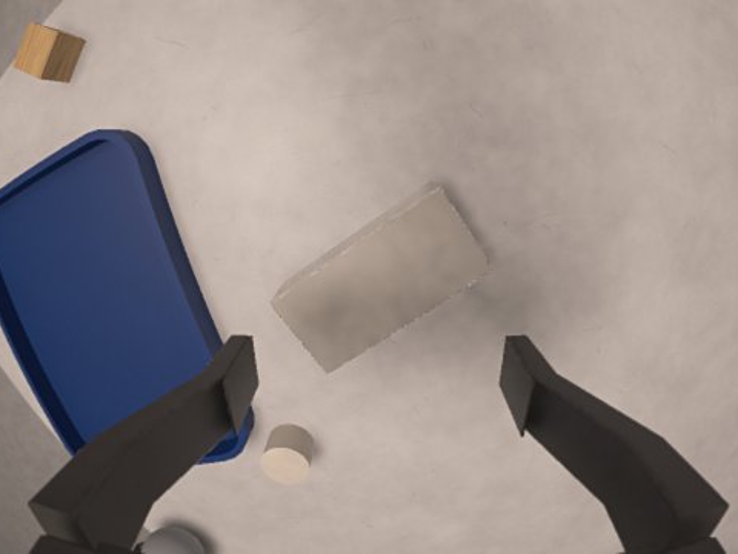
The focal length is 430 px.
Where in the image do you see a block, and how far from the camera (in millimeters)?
(380, 279), 242 millimeters

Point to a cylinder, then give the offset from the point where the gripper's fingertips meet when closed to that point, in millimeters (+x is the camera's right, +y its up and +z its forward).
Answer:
(288, 454), offset (-63, -96, 131)

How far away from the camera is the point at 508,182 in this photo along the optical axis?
266mm

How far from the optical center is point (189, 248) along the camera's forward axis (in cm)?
28.3

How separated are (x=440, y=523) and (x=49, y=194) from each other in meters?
0.43

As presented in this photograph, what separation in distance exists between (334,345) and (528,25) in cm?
23.8

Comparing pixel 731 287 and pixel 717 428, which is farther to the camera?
pixel 717 428

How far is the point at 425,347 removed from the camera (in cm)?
30.0

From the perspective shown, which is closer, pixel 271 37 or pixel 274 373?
pixel 271 37

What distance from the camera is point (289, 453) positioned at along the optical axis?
295 millimetres

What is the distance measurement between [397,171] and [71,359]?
31.0 cm

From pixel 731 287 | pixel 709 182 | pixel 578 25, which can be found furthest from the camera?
pixel 731 287

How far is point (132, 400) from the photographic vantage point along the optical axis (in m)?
0.32

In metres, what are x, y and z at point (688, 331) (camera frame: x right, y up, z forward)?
(0.267, -0.046, 0.294)

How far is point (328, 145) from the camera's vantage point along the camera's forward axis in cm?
26.2

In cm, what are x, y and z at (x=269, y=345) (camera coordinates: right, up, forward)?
(-7.1, -4.9, 30.3)

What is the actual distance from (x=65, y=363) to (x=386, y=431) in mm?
283

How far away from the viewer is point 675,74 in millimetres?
237

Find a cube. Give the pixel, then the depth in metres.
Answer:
(48, 53), 0.210 metres

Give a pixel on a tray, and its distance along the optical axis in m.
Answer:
[96, 287], 0.290 m

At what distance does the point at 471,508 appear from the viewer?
0.35 meters
